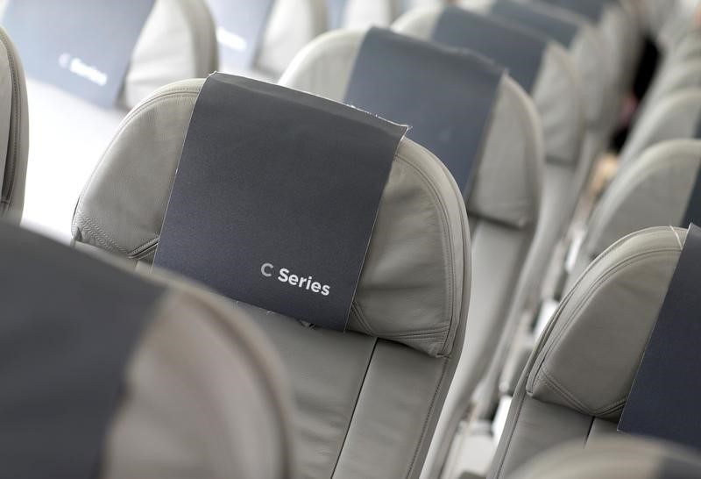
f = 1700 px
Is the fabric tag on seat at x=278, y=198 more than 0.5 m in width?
no
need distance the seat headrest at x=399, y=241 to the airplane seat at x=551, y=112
Roughly 1.08 m.
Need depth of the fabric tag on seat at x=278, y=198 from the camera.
Estimated at 1.85 m.
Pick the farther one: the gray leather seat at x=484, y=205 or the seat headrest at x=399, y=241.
The gray leather seat is more distant.
